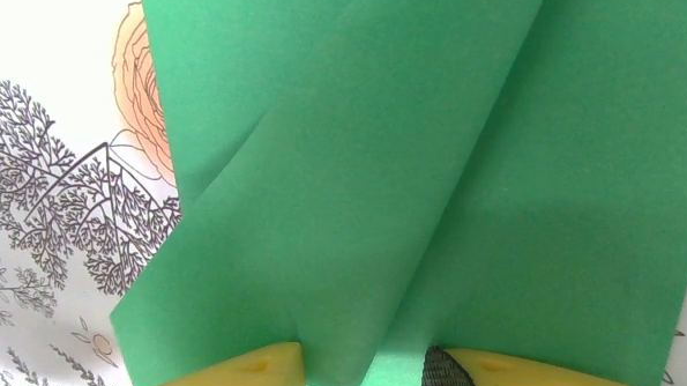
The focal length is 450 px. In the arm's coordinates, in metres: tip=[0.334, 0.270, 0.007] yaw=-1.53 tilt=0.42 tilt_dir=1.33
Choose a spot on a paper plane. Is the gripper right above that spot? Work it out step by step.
Paper plane: at (346, 165)
Spot straight below the gripper: (378, 360)
Error right in the picture ≈ -0.003 m
Error up in the picture ≈ 0.043 m
Picture right, in the arm's axes = (cos(yaw), sin(yaw)) = (cos(-1.53), sin(-1.53)) = (0.041, -0.999)
Picture up, in the arm's axes = (-sin(yaw), cos(yaw)) = (0.999, 0.041)
Move = error right × picture right + error up × picture up = -0.003 × (0.041, -0.999) + 0.043 × (0.999, 0.041) = (0.043, 0.005) m
Goal = tip + move = (0.334, 0.270) + (0.043, 0.005) = (0.377, 0.275) m
Length of the move = √(0.043² + 0.005²) = 0.043 m
Lined up (within 0.02 m)? 0.043 ≥ 0.02, so no
